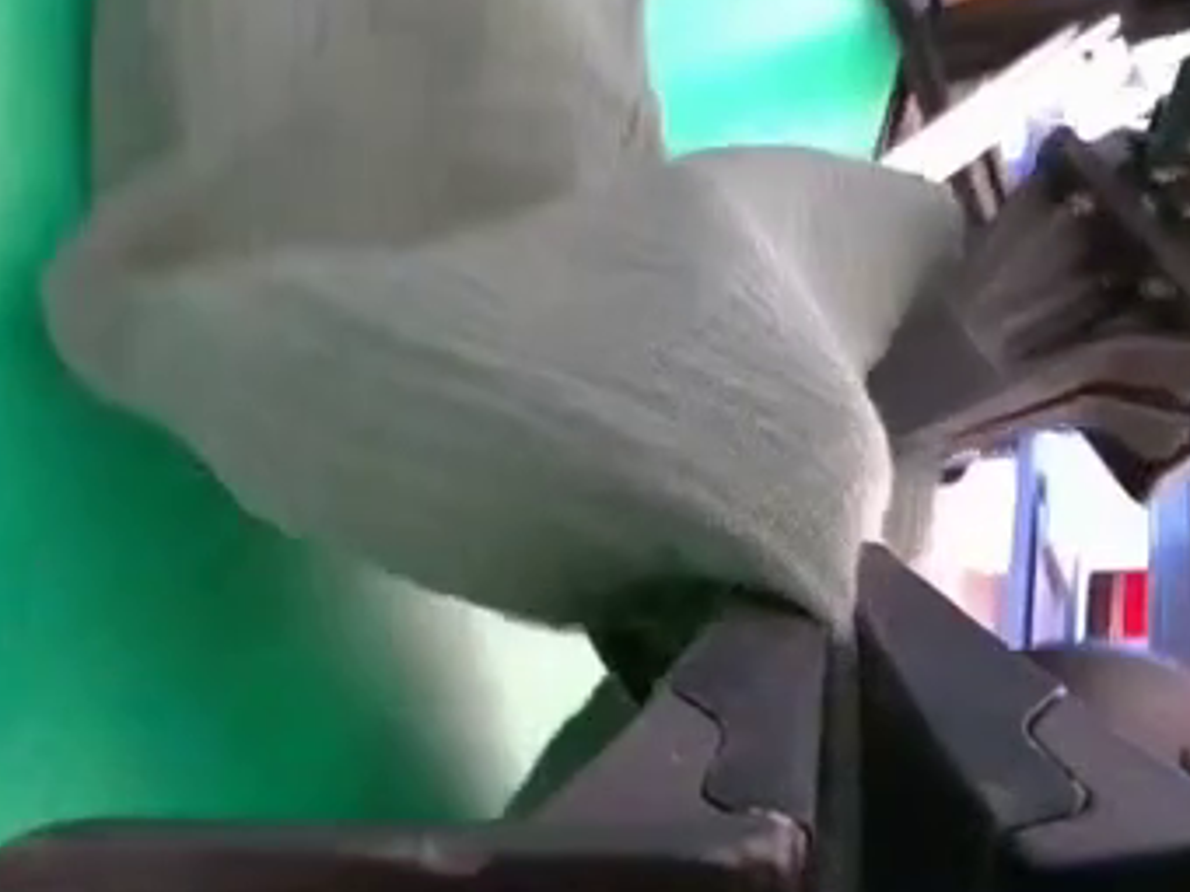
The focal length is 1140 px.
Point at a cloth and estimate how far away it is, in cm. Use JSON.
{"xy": [404, 159], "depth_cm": 18.0}
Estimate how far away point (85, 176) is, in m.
0.180
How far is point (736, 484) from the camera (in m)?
0.104
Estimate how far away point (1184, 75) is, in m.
0.185
